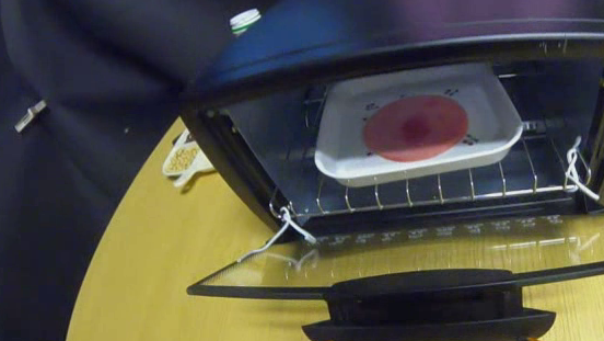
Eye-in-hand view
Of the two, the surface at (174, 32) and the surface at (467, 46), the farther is the surface at (174, 32).
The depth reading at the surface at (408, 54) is 13.6 centimetres.
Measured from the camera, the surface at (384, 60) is 14.1 centimetres away.
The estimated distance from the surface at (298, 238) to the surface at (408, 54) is 19.8 centimetres.
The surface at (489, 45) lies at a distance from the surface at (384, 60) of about 4.5 centimetres.
